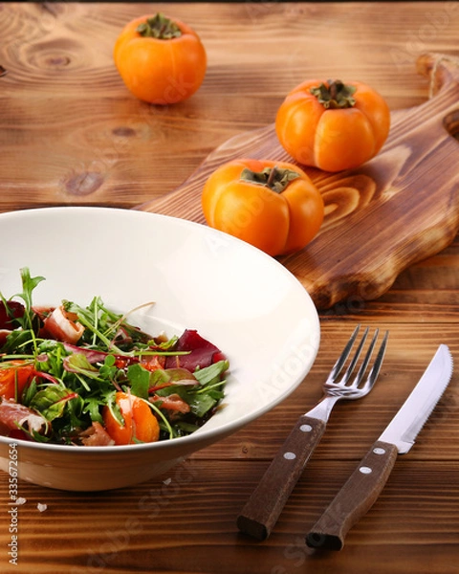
Input: Give me the depth of the orange persimmon fruit seen at x=264, y=204. [m] Roughly is fine. Reply in plain English.
Output: Roughly 0.85 meters from the viewpoint.
Input: Give me the depth of the beetroot slice seen at x=196, y=352. [m] Roughly is fine. Reply in plain English.
Output: Roughly 0.72 meters from the viewpoint.
Input: Give me the depth of the knife. [m] Roughly is fine. Reply in plain English.
Output: Roughly 0.69 meters from the viewpoint.
Input: Give me the depth of the persimmon calyx seen at x=270, y=178. [m] Roughly is fine. Reply in plain English.
Output: Roughly 0.87 meters from the viewpoint.
